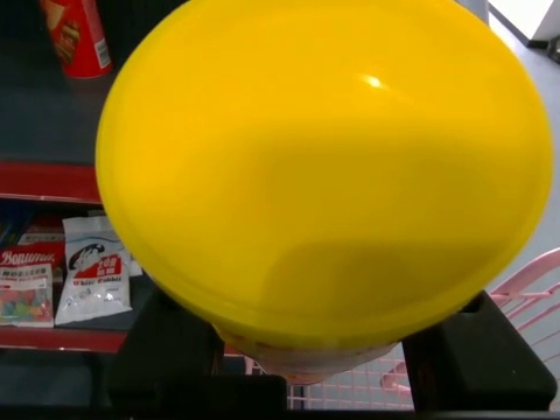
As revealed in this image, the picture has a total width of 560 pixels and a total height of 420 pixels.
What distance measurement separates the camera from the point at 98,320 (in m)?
0.710

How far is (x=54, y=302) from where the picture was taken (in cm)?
72.3

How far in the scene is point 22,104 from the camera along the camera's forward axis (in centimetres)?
46.2

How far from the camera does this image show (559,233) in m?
1.730

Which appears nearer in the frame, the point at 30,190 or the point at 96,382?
the point at 30,190

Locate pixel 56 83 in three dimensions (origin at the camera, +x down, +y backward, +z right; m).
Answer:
(-0.168, -0.502, -0.297)

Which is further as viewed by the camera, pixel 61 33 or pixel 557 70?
pixel 557 70

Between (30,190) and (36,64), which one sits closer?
(30,190)

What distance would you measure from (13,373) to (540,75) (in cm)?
329.4

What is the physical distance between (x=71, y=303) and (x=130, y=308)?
0.106 m

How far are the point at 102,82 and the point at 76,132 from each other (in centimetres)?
12.0

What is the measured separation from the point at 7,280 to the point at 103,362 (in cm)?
41.8

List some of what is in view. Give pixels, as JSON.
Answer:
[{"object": "yellow-lidded can", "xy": [324, 163]}]

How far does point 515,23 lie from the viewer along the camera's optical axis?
309.8cm

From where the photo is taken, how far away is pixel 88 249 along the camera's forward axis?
757 mm

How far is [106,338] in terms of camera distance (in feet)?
2.328

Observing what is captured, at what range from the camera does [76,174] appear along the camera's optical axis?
15.27 inches

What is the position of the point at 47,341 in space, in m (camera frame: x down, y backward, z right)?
(0.246, -0.707, -0.435)
